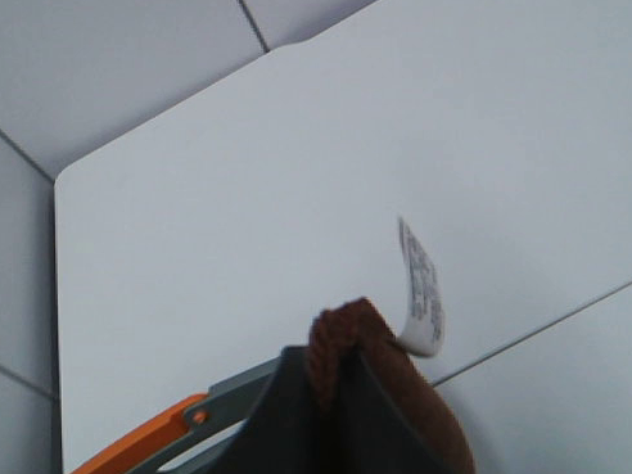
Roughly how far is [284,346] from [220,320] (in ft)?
0.304

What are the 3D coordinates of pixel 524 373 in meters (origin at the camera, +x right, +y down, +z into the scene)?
(0.179, 0.116, 0.547)

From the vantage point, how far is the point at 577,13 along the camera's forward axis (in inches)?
30.38

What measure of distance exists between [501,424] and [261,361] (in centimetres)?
24.6

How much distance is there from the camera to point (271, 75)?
0.944 meters

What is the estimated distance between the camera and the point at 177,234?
819 millimetres

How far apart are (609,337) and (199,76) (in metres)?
0.691

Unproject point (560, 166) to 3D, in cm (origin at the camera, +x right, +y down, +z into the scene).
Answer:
(25.2, -7.3, 65.5)

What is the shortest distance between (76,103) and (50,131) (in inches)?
2.44

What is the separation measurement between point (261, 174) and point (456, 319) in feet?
1.129

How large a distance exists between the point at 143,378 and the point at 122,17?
0.487 m

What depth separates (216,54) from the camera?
37.57 inches

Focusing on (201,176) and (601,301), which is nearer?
(601,301)

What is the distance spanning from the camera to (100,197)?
932mm

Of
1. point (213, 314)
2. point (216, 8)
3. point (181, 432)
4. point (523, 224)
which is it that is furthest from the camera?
point (216, 8)

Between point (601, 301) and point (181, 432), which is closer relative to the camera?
point (181, 432)

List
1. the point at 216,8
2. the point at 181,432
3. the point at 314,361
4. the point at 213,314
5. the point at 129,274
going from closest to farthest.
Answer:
the point at 314,361 → the point at 181,432 → the point at 213,314 → the point at 129,274 → the point at 216,8

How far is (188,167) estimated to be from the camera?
0.892 metres

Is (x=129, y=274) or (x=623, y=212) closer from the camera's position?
(x=623, y=212)

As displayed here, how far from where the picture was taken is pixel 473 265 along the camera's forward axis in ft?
2.056

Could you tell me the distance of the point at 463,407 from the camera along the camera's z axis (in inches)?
21.66

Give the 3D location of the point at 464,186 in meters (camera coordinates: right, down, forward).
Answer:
(0.161, -0.054, 0.687)

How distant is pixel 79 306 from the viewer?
0.812 m
